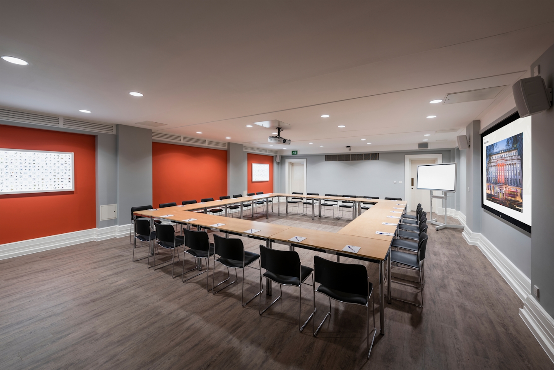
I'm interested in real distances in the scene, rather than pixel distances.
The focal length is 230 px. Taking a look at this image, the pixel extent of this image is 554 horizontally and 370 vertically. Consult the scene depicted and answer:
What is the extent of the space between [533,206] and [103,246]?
6.97m

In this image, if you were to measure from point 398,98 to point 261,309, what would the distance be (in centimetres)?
355

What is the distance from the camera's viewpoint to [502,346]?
6.88ft

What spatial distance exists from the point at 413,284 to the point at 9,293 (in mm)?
5483

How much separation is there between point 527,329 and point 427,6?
3.14 m

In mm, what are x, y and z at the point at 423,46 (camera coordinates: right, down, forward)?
(1316, -1243, 2090)

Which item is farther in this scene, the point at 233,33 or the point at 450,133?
the point at 450,133

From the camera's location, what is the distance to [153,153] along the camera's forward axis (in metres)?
6.72

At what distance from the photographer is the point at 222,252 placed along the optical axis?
3055 mm

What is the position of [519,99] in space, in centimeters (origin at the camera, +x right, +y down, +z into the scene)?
(236, -83, 226)

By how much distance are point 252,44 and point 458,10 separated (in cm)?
155

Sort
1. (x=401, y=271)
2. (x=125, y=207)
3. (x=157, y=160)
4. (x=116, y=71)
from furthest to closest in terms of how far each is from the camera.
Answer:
(x=157, y=160) → (x=125, y=207) → (x=401, y=271) → (x=116, y=71)

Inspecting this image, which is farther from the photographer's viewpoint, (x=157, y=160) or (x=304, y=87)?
(x=157, y=160)

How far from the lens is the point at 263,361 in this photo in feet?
6.41

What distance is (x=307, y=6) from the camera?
1594 millimetres

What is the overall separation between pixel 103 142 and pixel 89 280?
3.44 meters

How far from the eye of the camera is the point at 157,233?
394 centimetres

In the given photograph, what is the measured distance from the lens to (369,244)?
2.69 metres

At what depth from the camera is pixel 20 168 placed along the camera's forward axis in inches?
177

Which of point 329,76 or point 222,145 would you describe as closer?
point 329,76

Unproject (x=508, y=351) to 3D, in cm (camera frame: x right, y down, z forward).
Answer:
(204, 146, 205)

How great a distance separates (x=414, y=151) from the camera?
9.23m

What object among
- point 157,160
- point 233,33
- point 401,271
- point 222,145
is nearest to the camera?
point 233,33
